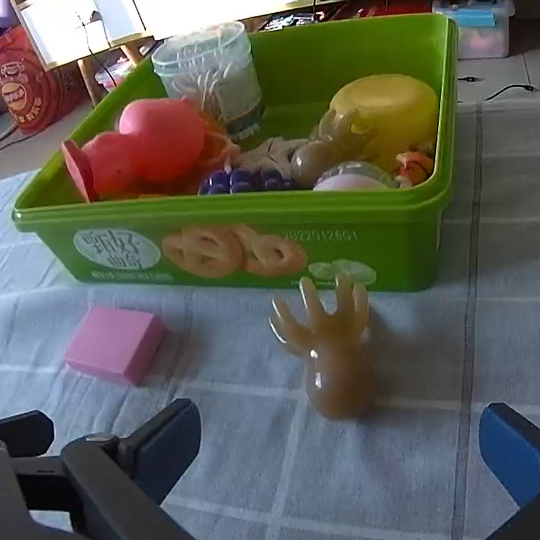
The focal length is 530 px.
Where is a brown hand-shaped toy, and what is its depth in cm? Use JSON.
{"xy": [336, 366], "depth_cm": 20.4}
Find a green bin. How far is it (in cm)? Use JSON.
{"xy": [378, 236], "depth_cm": 22.2}
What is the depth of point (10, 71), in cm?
124.7
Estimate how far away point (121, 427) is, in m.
0.233
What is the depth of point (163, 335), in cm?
26.3
